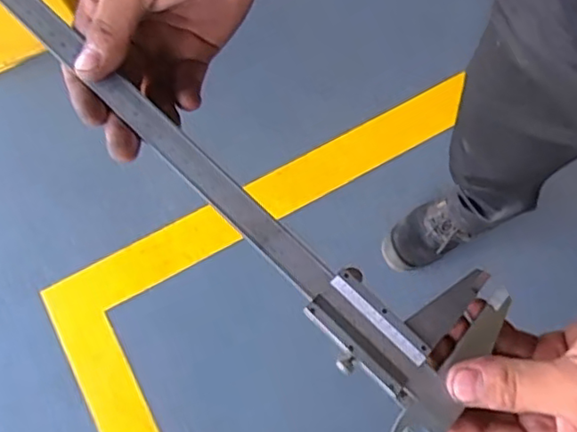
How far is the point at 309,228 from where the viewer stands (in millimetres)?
1279

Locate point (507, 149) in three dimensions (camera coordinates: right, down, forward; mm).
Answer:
(258, -79, 680)

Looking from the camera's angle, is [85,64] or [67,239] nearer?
[85,64]

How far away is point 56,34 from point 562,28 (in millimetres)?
417

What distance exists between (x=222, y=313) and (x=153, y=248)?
0.199m

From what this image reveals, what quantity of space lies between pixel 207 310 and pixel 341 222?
13.37 inches

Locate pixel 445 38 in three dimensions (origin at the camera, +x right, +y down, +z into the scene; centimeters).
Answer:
(38.8, -43.8, 141.2)

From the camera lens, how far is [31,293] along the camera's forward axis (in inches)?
48.53

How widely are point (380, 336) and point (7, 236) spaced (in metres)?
1.163

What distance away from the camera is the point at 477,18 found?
1397mm

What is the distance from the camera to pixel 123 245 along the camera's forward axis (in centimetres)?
128.2

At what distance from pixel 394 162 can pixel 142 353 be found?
663 millimetres

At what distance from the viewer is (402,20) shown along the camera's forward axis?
1.375 metres

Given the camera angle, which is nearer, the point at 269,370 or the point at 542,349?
the point at 542,349

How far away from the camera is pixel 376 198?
4.252ft

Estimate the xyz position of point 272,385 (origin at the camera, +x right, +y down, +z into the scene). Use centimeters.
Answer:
(-3.3, 34.9, 125.6)

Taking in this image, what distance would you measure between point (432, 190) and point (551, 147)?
623 millimetres

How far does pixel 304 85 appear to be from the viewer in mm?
1351

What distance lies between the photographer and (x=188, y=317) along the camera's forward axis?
1259mm

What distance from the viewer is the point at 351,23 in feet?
4.363

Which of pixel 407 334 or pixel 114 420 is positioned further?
pixel 114 420
